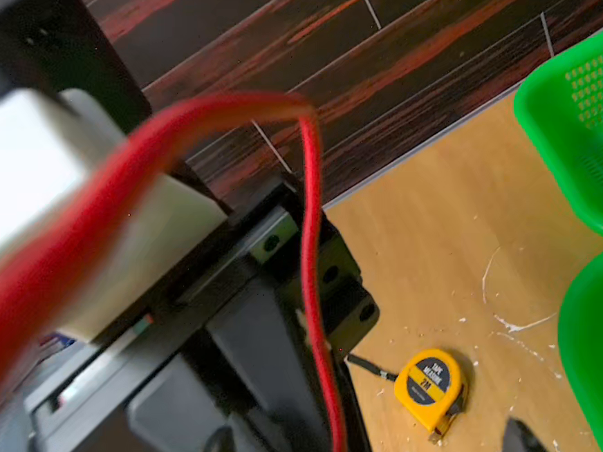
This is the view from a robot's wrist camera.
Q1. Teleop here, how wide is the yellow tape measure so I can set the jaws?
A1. 5.4 cm

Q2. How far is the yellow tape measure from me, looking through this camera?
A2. 40.5 cm

